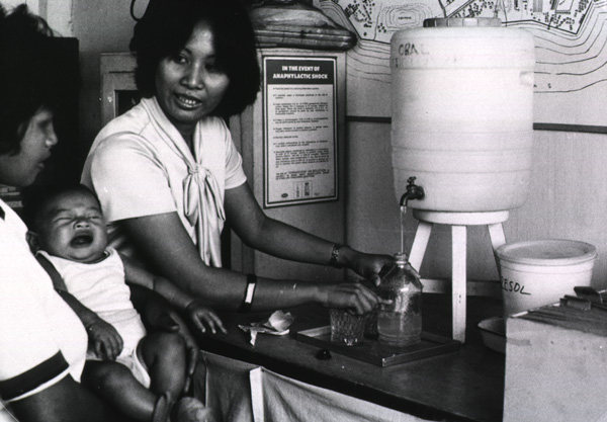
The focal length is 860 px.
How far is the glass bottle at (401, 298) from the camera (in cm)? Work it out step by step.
Edge pixels: (400, 252), (398, 346)
Real size: about 25.1 cm
Size in pixels = sqrt((400 - 398)^2 + (346 - 252)^2) = 94 px
Distance = focal length * real size / size in pixels = 860 * 25.1 / 94 = 229.6 cm
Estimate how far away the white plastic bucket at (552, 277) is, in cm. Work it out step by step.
Edge pixels: (495, 254), (597, 254)
Real size: about 24.9 cm
Size in pixels = 597 - 495 = 102 px
Distance = focal length * real size / size in pixels = 860 * 24.9 / 102 = 209.9 cm
